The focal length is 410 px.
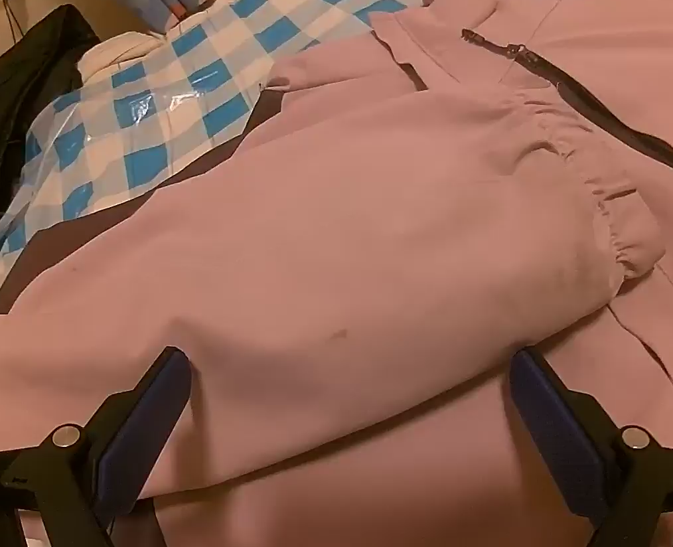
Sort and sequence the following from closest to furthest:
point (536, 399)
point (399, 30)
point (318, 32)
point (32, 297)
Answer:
point (536, 399) → point (32, 297) → point (399, 30) → point (318, 32)

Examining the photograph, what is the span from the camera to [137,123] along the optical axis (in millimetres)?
450

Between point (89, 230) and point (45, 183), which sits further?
point (45, 183)

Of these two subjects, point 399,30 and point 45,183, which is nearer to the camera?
point 399,30

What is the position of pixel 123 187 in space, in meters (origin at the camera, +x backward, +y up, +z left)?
(-0.404, 0.091, 0.238)

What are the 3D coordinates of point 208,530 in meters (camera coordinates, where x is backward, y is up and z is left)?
(-0.125, -0.097, 0.048)

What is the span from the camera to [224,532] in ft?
0.404

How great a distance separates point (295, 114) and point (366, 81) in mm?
51

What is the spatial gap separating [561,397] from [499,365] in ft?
0.119

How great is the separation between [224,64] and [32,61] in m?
0.405

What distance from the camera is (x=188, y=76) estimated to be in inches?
19.13

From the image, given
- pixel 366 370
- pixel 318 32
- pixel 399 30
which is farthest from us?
pixel 318 32

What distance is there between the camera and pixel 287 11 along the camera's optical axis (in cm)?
48.1

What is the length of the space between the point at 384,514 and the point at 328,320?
6.5 centimetres

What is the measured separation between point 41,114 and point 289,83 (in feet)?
1.644

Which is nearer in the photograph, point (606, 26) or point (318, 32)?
point (606, 26)

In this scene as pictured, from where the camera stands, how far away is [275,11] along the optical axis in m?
0.489

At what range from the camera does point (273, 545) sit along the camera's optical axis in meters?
0.117

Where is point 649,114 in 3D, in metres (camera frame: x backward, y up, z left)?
(-0.137, 0.070, -0.145)

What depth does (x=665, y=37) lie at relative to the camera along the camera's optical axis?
0.147 metres

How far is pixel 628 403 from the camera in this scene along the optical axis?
0.315 ft

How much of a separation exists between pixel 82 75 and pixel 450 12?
0.613 metres

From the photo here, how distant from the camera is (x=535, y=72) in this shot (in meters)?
0.191
